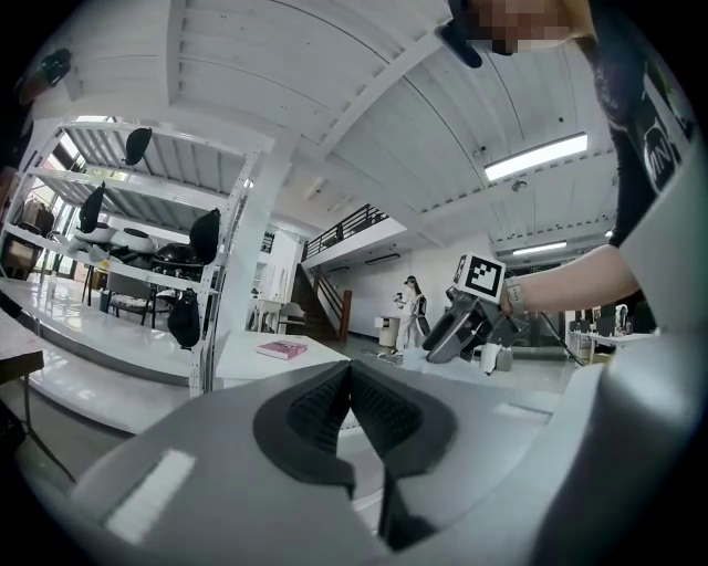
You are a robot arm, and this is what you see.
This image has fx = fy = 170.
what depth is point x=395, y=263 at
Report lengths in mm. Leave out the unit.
4716
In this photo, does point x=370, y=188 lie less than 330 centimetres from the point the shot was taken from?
yes
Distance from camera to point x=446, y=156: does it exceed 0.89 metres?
yes
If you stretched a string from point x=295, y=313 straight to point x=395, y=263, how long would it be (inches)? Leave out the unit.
120.0
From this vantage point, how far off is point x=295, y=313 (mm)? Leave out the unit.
3164
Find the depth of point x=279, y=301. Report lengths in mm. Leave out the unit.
3383
